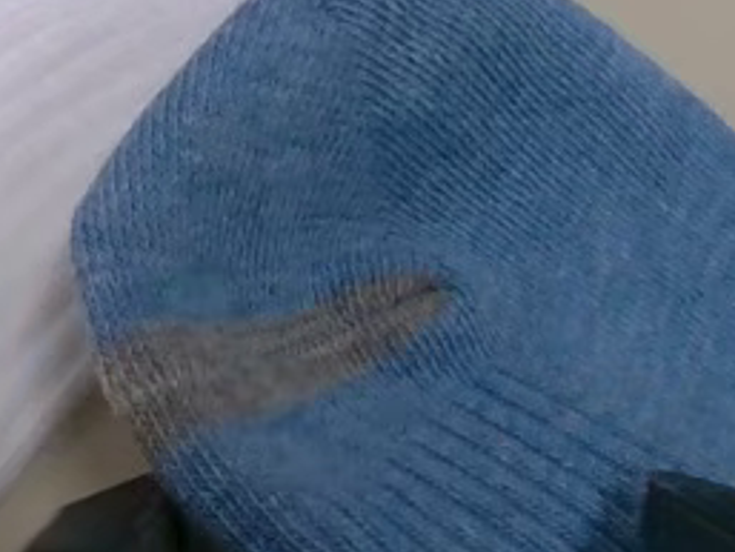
depth reading for the spot at <64, 15> - 0.122 m.
the spot at <281, 184> z distance from camera - 0.103 m.
true distance the spot at <281, 184> to the spot at <350, 416> - 0.022 m.
the spot at <278, 310> z distance from camera - 0.099 m.
distance from camera to the spot at <273, 167> - 0.102 m.
the spot at <38, 447> depth - 0.101 m.
the spot at <307, 338> z distance from camera - 0.099 m.
the spot at <350, 416> camera range - 0.096 m.
